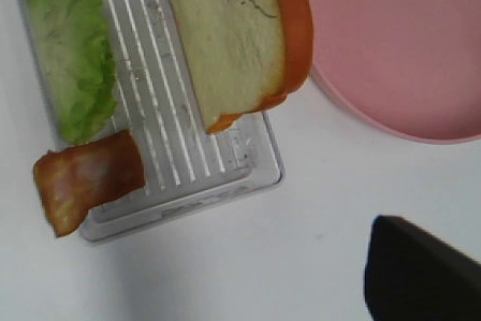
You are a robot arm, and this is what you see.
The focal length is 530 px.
**Turned upside down, would this picture show the bacon strip at x=77, y=178 on the gripper's right?
A) no
B) yes**
B

**If the robot turned its wrist camera as little as possible so that the bacon strip at x=77, y=178 just slipped out of view, would it turn left or right?
A) right
B) left**
A

